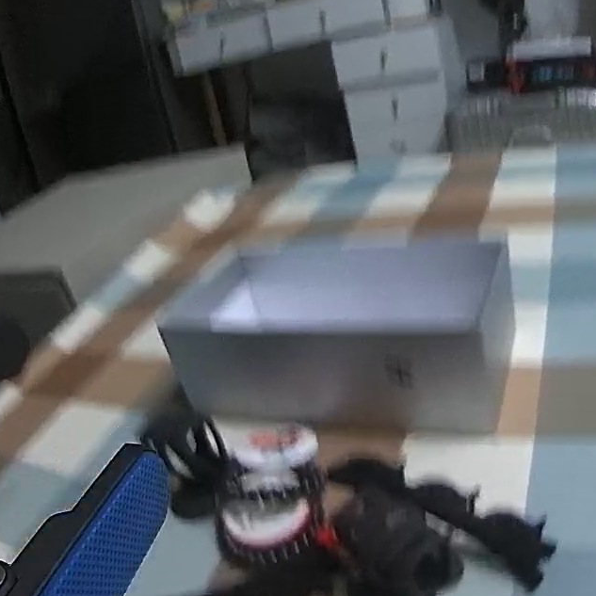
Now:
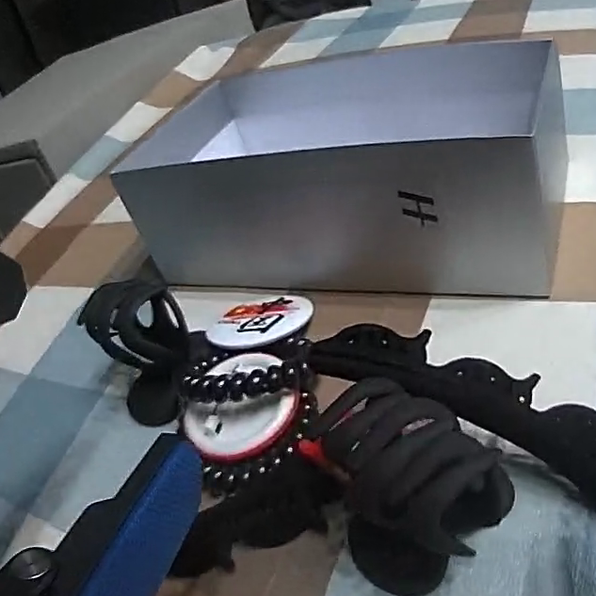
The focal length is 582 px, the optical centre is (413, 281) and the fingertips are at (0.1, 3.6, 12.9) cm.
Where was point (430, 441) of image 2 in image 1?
[406, 522]
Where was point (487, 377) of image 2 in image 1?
[446, 494]
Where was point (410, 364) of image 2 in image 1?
[392, 481]
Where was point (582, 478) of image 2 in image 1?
[510, 558]
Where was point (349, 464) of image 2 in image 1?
[349, 542]
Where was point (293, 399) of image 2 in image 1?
[307, 505]
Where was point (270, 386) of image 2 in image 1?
[289, 495]
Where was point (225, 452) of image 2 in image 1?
[256, 542]
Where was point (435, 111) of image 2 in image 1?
[409, 295]
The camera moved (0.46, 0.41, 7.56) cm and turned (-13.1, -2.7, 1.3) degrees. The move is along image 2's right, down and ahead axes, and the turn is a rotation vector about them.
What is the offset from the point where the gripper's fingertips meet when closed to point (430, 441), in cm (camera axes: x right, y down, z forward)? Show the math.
In image 1: (406, 522)
Lens distortion: too large to triangulate
Estimated depth ≈ 12.3 cm
Right of the camera = (x - centre x) * depth / focal length = (430 - 413) * 12.3 / 582 = 0.4 cm
Down from the camera = (y - centre y) * depth / focal length = (441 - 281) * 12.3 / 582 = 3.4 cm
From the fingertips = (right, down, depth) - fingertips = (0.4, 3.4, 12.3) - (0.1, 3.6, 12.9) = (0.3, -0.2, -0.6) cm
Is that point where the fingertips would close? yes
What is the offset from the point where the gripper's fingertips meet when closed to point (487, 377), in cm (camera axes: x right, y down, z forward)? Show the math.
In image 1: (446, 494)
Lens distortion: too large to triangulate
Estimated depth ≈ 14.5 cm
Right of the camera = (x - centre x) * depth / focal length = (487 - 413) * 14.5 / 582 = 1.8 cm
Down from the camera = (y - centre y) * depth / focal length = (377 - 281) * 14.5 / 582 = 2.4 cm
From the fingertips = (right, down, depth) - fingertips = (1.8, 2.4, 14.5) - (0.1, 3.6, 12.9) = (1.7, -1.2, 1.6) cm
Is that point where the fingertips would close? no
